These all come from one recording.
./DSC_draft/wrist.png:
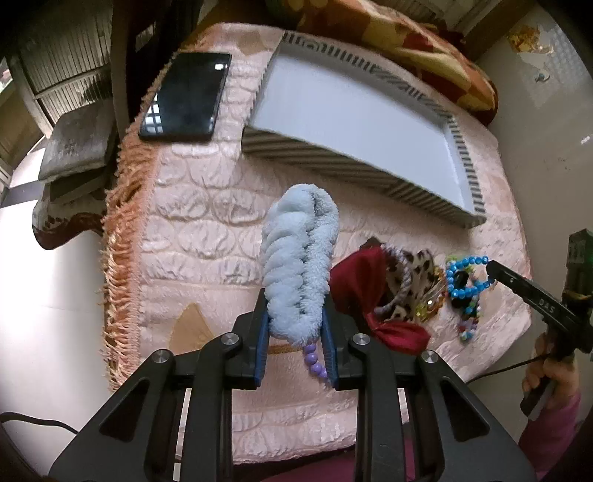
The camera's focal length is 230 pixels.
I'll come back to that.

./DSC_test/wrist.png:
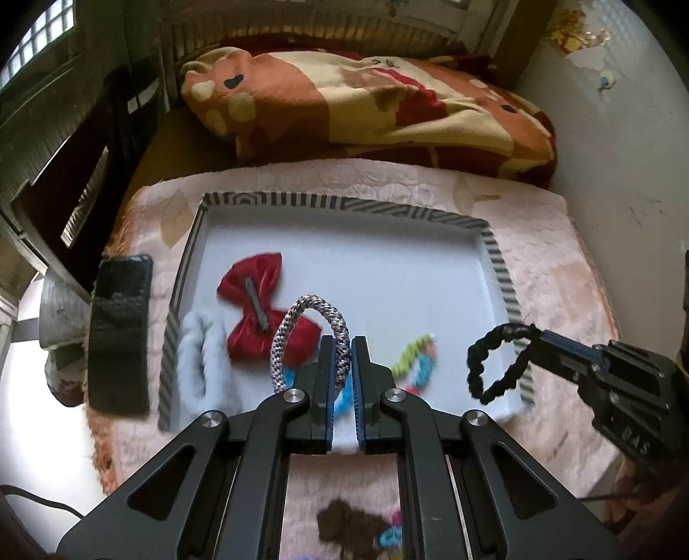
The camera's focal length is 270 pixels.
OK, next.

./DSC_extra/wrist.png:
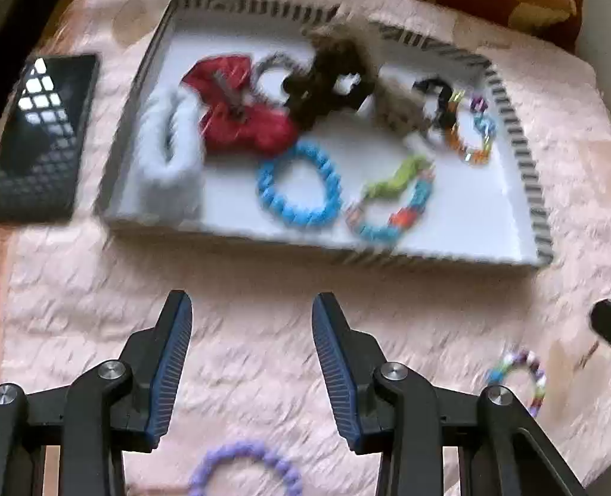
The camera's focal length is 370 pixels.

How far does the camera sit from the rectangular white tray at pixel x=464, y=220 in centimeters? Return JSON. {"answer_cm": 27.4}
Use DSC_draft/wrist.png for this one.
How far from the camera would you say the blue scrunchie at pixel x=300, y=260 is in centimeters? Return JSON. {"answer_cm": 10.8}
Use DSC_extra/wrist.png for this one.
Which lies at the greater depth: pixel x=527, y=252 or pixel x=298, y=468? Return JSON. {"answer": "pixel x=527, y=252"}
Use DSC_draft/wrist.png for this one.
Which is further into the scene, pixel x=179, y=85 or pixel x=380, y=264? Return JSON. {"answer": "pixel x=179, y=85"}
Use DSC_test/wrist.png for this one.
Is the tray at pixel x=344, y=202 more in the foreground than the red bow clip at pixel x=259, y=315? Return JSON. {"answer": false}
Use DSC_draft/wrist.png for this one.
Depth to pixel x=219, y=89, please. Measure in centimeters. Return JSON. {"answer_cm": 19.3}
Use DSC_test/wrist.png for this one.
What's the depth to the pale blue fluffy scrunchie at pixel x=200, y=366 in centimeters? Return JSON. {"answer_cm": 15.7}
